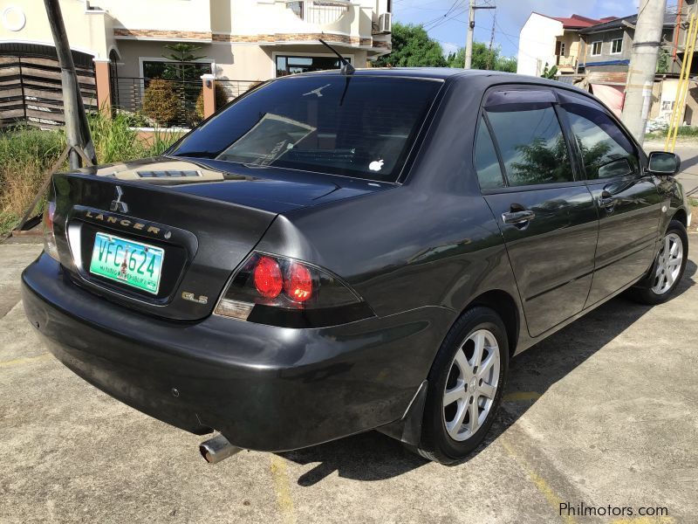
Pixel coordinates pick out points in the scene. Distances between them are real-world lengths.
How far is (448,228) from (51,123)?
1652cm

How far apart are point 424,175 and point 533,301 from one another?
1.01 metres

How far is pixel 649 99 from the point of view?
8656mm

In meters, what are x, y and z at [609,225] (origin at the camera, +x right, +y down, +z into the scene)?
(1.55, -0.22, 3.72)

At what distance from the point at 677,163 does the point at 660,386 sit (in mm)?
1732

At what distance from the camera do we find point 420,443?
257cm

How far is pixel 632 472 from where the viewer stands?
2.78 metres

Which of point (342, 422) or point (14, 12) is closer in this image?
point (342, 422)

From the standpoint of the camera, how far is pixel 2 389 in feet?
11.2

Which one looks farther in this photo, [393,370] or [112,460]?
[112,460]

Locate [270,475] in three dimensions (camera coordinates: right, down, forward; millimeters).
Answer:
(-343, 925, 2709)

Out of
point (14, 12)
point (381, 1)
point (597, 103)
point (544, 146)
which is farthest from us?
point (381, 1)

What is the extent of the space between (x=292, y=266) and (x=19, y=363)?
2.56m

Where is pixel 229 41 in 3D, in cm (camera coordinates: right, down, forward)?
(-403, -740, 2098)

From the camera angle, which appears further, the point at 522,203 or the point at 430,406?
the point at 522,203

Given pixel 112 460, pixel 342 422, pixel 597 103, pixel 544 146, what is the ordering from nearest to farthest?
pixel 342 422
pixel 112 460
pixel 544 146
pixel 597 103

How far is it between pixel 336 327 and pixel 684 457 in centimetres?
194

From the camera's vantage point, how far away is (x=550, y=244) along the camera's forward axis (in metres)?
3.12

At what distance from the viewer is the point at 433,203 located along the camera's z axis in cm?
247

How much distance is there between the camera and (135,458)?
2.79 metres

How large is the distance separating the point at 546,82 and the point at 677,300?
271 cm

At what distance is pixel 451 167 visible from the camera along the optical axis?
8.57 feet

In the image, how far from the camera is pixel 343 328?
6.77 ft
